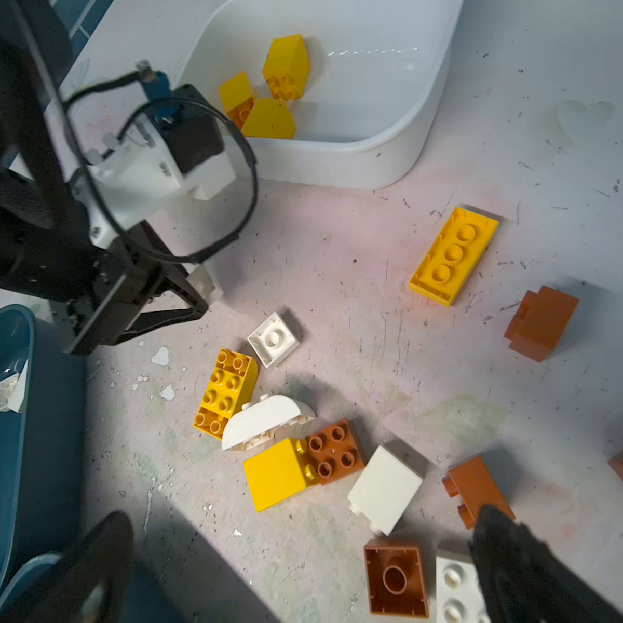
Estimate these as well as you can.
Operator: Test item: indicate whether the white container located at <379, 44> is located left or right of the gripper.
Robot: right
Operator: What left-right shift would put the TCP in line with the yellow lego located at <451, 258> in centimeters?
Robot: right by 11.4 centimeters
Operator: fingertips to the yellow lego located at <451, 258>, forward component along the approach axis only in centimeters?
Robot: 18.1 centimeters
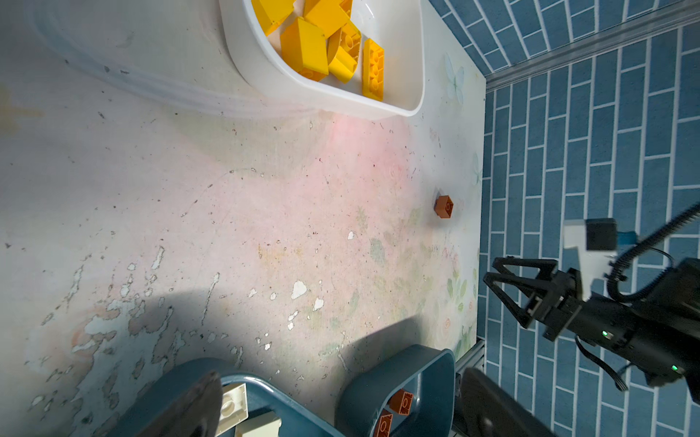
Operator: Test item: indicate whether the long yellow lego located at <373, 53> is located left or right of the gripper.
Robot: right
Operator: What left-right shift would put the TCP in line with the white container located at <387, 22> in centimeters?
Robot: right by 6.8 centimeters
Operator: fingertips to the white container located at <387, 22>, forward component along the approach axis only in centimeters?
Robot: 35.6 centimeters
